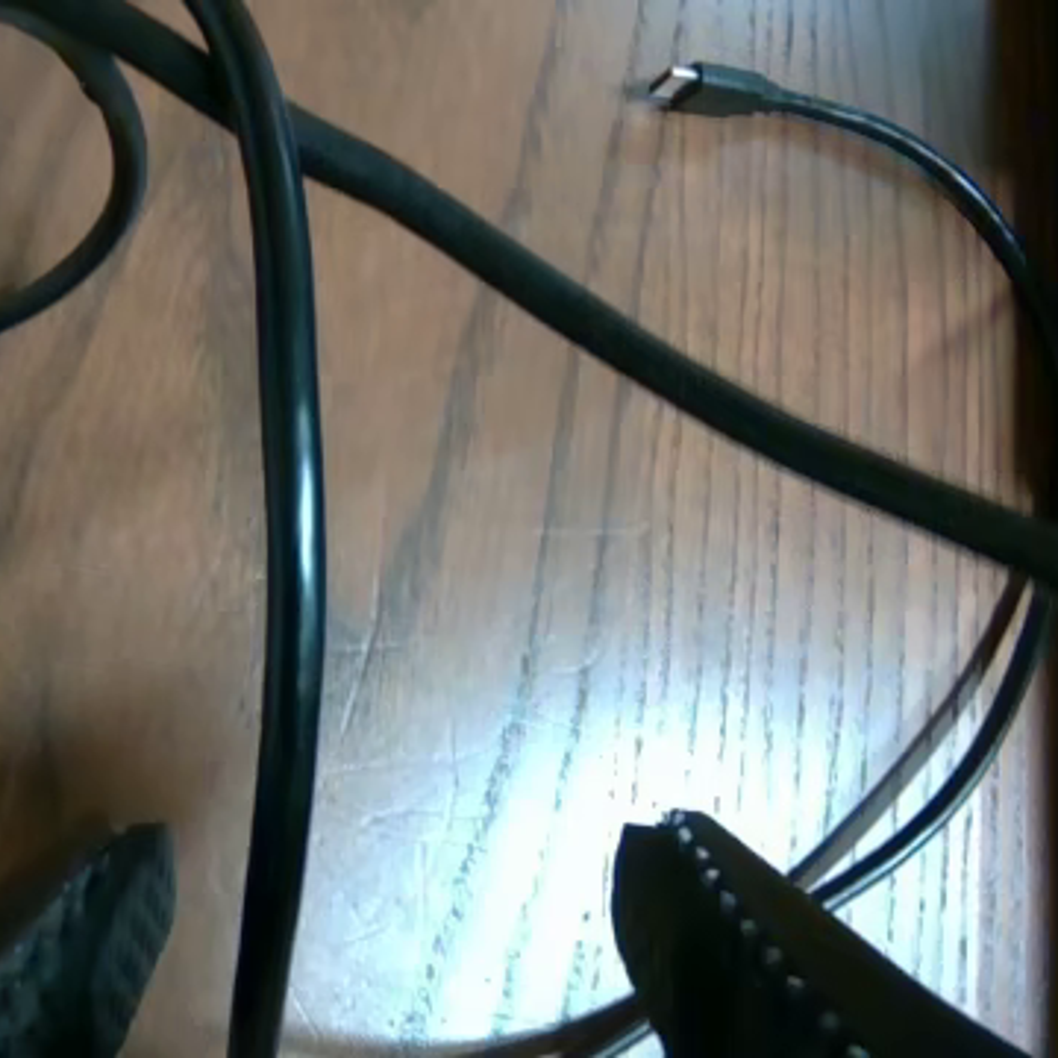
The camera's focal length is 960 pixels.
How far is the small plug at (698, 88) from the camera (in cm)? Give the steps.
Physical span ≈ 2.8 cm
Edge pixels: (654, 82), (773, 99)
Span in pixels = √((773 − 654)² + (99 − 82)²) = 120 px
Distance = focal length × physical span ÷ span in pixels = 960 × 2.8 ÷ 120 = 22.4 cm
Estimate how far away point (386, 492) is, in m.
0.168
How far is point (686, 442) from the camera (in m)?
0.190
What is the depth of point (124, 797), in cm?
14.5
